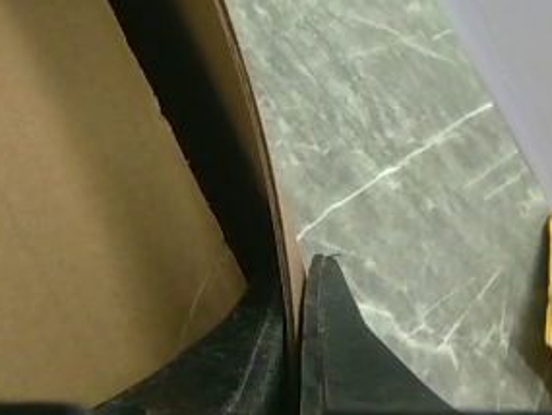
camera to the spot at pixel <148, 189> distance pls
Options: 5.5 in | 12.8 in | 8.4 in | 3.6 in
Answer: 5.5 in
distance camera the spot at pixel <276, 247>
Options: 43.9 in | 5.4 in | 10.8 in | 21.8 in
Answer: 5.4 in
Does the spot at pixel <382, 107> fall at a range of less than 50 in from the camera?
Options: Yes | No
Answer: Yes
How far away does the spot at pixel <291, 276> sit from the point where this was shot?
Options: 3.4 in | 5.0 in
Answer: 5.0 in
